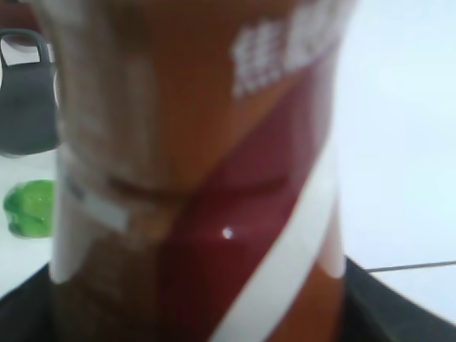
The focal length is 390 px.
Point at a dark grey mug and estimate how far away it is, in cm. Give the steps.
Location: (19, 111)
Edge pixels: (9, 29), (16, 155)
Size in the image = √((16 − 9)² + (155 − 29)²) = 126 px
True size ≈ 12.1 cm
Distance = focal length × true size ÷ size in the image = 390 × 12.1 ÷ 126 = 37.5 cm
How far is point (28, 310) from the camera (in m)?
0.077
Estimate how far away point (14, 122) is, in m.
0.355
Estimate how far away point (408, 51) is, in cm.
50.2
